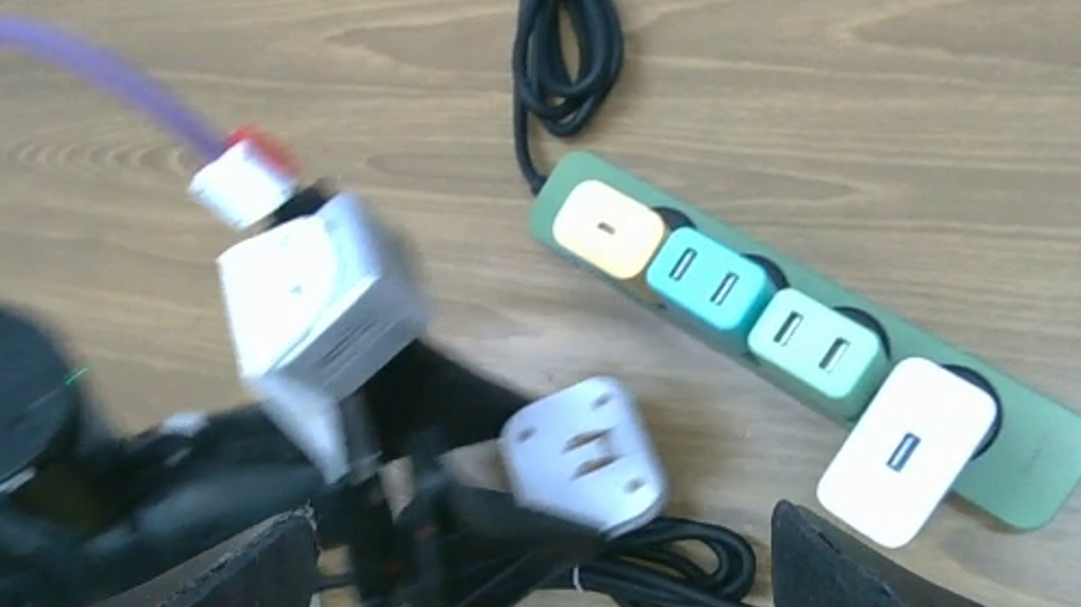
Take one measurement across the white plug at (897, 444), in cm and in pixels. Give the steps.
Actual span: about 3.2 cm
Edges: (861, 419), (952, 482)
Apparent span = sqrt((952 - 861)^2 + (482 - 419)^2) = 111 px
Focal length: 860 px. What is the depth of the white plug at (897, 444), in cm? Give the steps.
Depth = focal length * actual span / apparent span = 860 * 3.2 / 111 = 24.8 cm
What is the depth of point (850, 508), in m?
0.260
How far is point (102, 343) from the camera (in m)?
0.540
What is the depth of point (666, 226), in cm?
31.3
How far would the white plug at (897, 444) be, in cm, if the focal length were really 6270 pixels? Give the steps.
Depth = focal length * actual span / apparent span = 6270 * 3.2 / 111 = 180.8 cm
